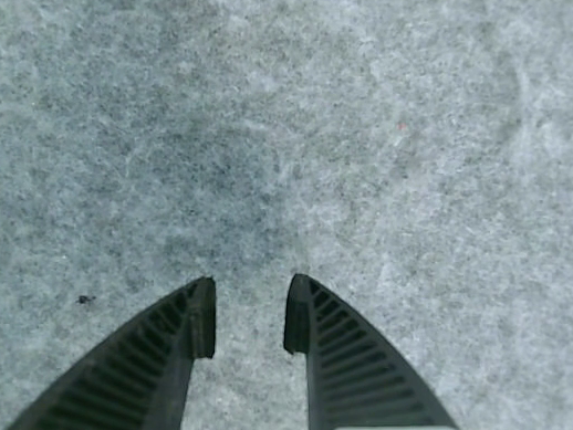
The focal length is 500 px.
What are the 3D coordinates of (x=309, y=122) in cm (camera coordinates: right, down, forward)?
(0.7, -2.7, 14.5)

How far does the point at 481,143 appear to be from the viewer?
14.6 centimetres

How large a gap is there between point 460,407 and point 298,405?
0.151 ft

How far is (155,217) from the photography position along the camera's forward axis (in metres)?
0.144

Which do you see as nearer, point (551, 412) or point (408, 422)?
point (408, 422)

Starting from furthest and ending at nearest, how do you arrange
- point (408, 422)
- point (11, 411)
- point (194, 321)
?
1. point (11, 411)
2. point (194, 321)
3. point (408, 422)

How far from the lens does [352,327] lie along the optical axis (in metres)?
0.106

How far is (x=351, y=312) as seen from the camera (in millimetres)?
110

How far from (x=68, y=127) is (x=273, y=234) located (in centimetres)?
6.8

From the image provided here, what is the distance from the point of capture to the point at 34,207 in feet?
0.471

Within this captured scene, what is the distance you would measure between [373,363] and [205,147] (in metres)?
0.079

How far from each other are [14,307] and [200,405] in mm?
60

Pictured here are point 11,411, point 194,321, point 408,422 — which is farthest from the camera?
point 11,411

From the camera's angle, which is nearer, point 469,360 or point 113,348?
point 113,348

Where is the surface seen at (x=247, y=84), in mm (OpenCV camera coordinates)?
(-11, -38, 145)

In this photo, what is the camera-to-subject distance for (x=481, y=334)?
14.5 centimetres

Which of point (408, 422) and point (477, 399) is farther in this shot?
point (477, 399)

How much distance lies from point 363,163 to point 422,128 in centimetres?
2.0

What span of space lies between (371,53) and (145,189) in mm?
77

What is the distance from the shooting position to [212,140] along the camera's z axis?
0.144 meters

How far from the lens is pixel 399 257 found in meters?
0.145

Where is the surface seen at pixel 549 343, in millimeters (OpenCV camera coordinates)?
(75, 37, 146)

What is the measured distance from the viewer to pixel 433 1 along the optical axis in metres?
0.142
